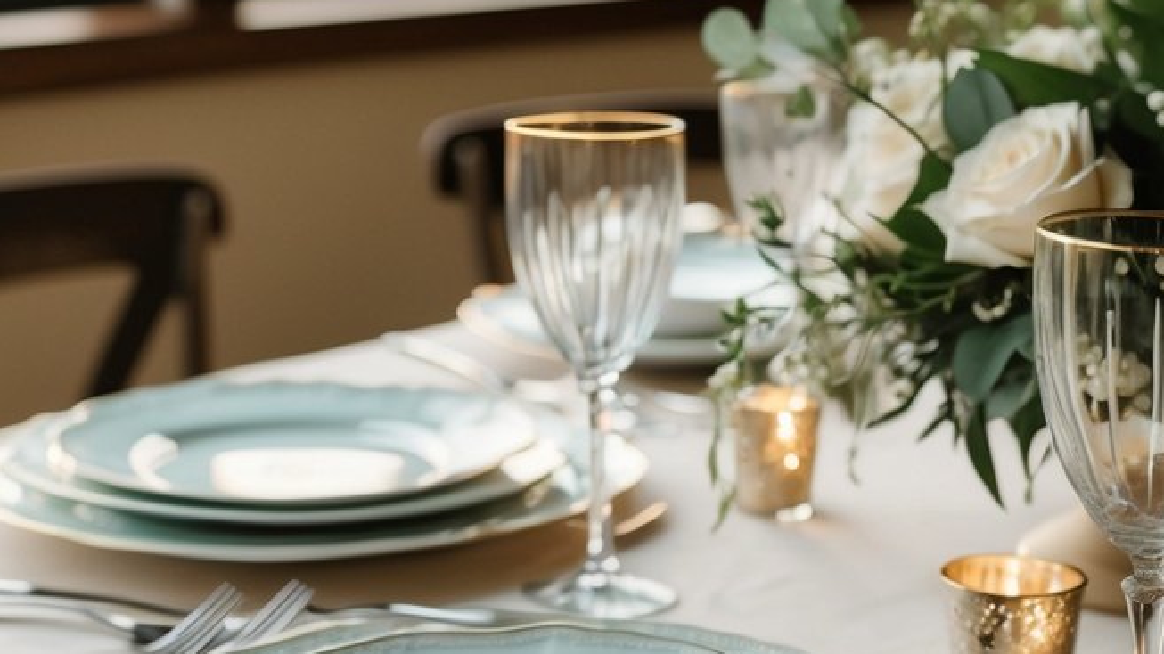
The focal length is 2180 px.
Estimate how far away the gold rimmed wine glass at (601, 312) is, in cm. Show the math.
Edges: (594, 112), (594, 616)
True size ~ 22.9 cm
Size in pixels = 616 - 112 = 504 px
Depth = focal length * true size / size in pixels = 2180 * 22.9 / 504 = 99.1 cm
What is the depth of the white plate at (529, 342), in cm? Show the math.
Edges: (456, 318), (722, 342)
True size ~ 17.8 cm
Size in pixels = sqrt((722 - 456)**2 + (342 - 318)**2) = 267 px
Depth = focal length * true size / size in pixels = 2180 * 17.8 / 267 = 145.3 cm
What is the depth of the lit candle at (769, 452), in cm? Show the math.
Edges: (779, 385), (767, 518)
True size ~ 7.0 cm
Size in pixels = sqrt((779 - 767)**2 + (518 - 385)**2) = 134 px
Depth = focal length * true size / size in pixels = 2180 * 7.0 / 134 = 113.9 cm
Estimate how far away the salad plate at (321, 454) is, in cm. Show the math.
Edges: (51, 445), (531, 445)
True size ~ 26.5 cm
Size in pixels = 531 - 51 = 480 px
Depth = focal length * true size / size in pixels = 2180 * 26.5 / 480 = 120.4 cm
